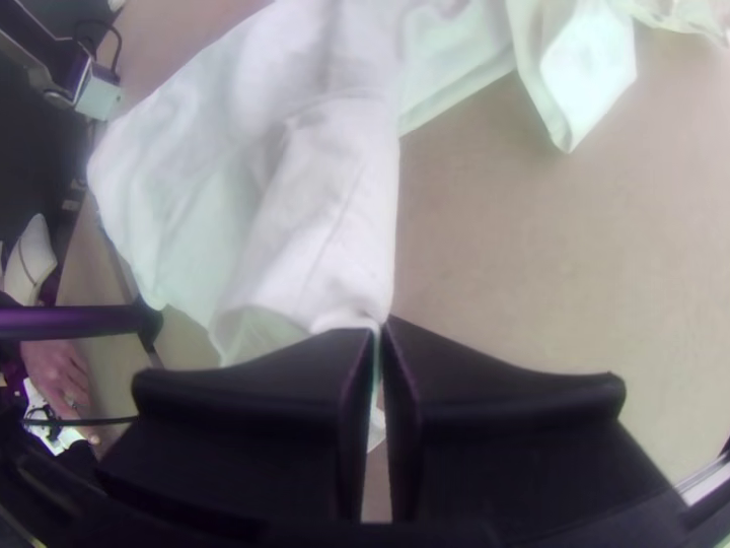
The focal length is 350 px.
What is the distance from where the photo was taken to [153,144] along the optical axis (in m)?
0.239

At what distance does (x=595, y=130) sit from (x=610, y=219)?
51mm

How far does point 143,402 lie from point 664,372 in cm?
22.2

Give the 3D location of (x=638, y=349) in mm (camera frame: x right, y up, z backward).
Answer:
(146, -46, -143)

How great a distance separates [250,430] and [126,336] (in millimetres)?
385

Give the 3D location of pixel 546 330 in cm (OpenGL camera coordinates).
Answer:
(9.5, -3.2, -16.5)

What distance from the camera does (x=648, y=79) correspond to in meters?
0.131

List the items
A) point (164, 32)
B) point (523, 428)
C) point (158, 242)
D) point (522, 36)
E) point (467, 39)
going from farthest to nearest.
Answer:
point (164, 32)
point (158, 242)
point (467, 39)
point (522, 36)
point (523, 428)

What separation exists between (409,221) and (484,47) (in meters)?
0.113

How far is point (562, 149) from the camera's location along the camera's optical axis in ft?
0.508

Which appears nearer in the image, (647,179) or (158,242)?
(647,179)

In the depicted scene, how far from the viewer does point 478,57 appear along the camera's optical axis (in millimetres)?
164

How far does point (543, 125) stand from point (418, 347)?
158 millimetres

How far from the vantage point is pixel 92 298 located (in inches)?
14.29

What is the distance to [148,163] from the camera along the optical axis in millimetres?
238

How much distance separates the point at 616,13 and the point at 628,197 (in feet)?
0.338

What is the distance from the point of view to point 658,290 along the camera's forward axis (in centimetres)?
13.8

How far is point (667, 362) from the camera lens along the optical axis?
0.134m

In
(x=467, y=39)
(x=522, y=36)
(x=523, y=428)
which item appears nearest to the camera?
(x=523, y=428)

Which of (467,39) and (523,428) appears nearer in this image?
(523,428)

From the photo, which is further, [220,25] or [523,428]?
[220,25]

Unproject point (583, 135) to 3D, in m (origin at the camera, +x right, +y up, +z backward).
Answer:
(0.113, 0.069, -0.144)

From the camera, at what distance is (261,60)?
0.675 feet
